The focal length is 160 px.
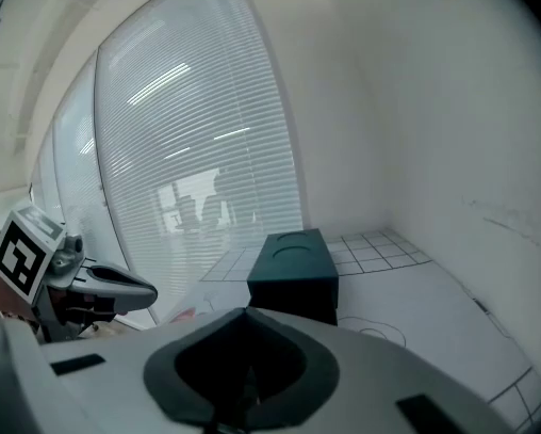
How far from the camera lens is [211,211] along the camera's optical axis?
1.984ft

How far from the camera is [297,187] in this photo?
0.52m

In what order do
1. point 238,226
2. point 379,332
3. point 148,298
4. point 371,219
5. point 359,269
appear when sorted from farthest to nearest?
1. point 238,226
2. point 371,219
3. point 359,269
4. point 379,332
5. point 148,298

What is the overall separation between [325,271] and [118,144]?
3.454ft

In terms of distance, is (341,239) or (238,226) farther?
(238,226)

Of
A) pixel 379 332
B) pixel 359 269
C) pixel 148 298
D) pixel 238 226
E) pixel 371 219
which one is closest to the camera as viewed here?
pixel 148 298

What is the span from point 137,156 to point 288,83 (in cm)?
71.2

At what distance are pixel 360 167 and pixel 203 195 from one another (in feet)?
1.83

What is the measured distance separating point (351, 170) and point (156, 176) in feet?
2.53

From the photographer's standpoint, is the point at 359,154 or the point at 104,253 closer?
the point at 359,154

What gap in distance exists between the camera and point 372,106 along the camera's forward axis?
1.398 ft

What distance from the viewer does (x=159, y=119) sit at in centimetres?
54.4

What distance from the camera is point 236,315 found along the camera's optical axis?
0.298ft

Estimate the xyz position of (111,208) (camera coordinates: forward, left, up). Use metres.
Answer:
(0.685, 0.937, 0.072)

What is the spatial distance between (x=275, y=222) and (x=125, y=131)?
87.1cm

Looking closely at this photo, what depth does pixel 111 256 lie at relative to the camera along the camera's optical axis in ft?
2.44

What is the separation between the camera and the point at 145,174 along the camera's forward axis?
0.61 metres

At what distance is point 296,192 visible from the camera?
0.55 metres

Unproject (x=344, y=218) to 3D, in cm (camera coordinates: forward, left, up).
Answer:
(51.4, -24.2, -0.1)

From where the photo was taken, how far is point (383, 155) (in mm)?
455

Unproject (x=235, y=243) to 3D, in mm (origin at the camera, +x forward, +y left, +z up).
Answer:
(619, 136, -105)

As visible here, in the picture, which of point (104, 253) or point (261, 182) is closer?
point (261, 182)

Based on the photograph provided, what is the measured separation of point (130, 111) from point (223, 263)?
87.0cm
